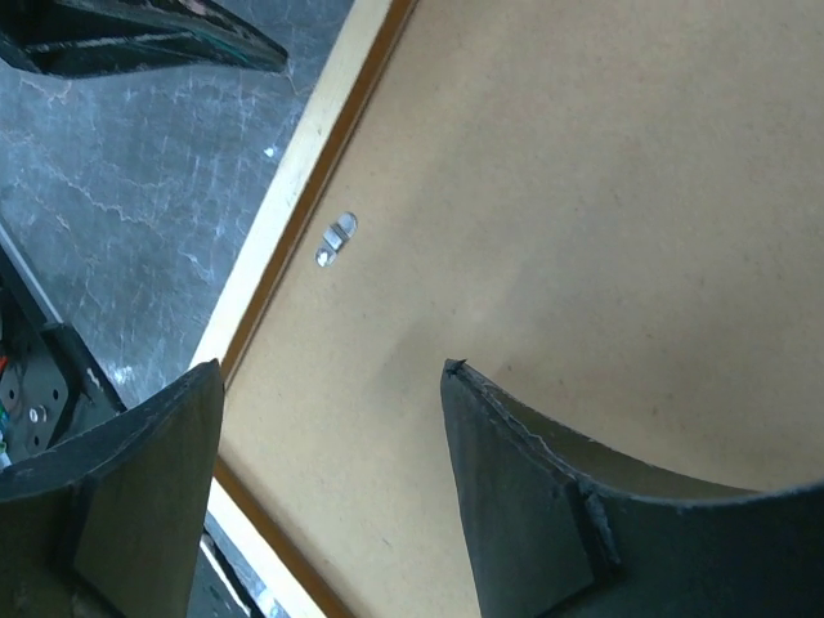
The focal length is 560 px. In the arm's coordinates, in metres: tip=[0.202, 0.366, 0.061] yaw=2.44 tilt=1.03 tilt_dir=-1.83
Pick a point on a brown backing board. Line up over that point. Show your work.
Brown backing board: at (610, 179)
Going straight down, the gripper lands at: (406, 361)
Offset right in the picture ~ 0.062 m
Offset up in the picture ~ 0.051 m
Picture right, in the arm's axes = (cos(yaw), sin(yaw)) = (cos(2.44), sin(2.44)) = (-0.764, 0.645)
Picture up, in the arm's axes = (-sin(yaw), cos(yaw)) = (-0.645, -0.764)
Move = offset right * picture right + offset up * picture up = 0.062 * (-0.764, 0.645) + 0.051 * (-0.645, -0.764) = (-0.080, 0.001) m
Goal = tip + move = (0.202, 0.366) + (-0.080, 0.001) = (0.122, 0.367) m
Length of the move = sqrt((-0.080)**2 + 0.001**2) = 0.080 m
Lined up before the move (within 0.02 m)? 0.080 >= 0.02, so no
